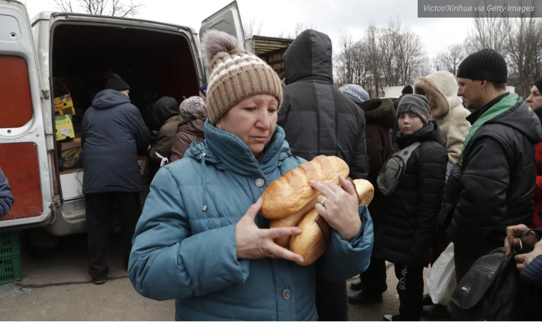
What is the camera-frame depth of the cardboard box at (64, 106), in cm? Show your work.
Edges: (67, 93), (73, 115)
Physical size parallel to the image plane ≈ 27.6 cm
Size in the image = √((73 − 67)² + (115 − 93)²) = 23 px
Focal length ≈ 380 px
Distance from the camera = focal length × physical size / size in the image = 380 × 27.6 / 23 = 456.0 cm
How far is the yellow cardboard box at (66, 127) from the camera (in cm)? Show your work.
Edges: (64, 115), (64, 139)
Physical size parallel to the image plane ≈ 30.1 cm
Size in the image = 139 − 115 = 24 px
Distance from the camera = focal length × physical size / size in the image = 380 × 30.1 / 24 = 476.6 cm
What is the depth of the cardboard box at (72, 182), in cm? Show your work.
Edges: (71, 171), (71, 199)
Physical size parallel to the image plane ≈ 31.3 cm
Size in the image = 199 − 171 = 28 px
Distance from the camera = focal length × physical size / size in the image = 380 × 31.3 / 28 = 424.8 cm
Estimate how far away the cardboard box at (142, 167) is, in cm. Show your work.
Edges: (142, 156), (141, 175)
Physical size parallel to the image plane ≈ 25.6 cm
Size in the image = √((142 − 141)² + (175 − 156)²) = 19 px
Distance from the camera = focal length × physical size / size in the image = 380 × 25.6 / 19 = 512.0 cm
